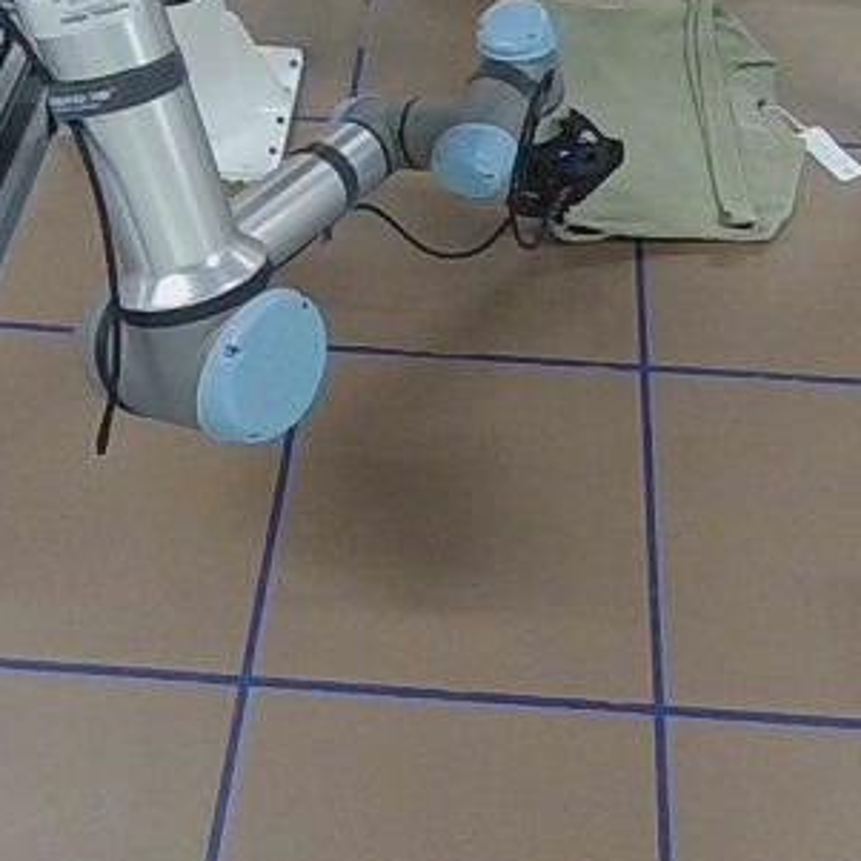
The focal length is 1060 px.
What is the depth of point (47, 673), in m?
1.022
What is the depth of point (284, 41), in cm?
157.5
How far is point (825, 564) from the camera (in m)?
1.093
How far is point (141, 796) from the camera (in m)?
0.960
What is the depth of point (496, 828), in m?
0.946
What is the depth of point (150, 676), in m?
1.023
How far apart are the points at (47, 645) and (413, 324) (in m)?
0.534
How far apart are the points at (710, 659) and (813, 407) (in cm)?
33.8
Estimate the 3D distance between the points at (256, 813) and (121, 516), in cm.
34.5
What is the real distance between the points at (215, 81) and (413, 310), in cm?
41.5
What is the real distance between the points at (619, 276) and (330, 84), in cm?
52.6
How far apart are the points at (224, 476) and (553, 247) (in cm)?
50.6
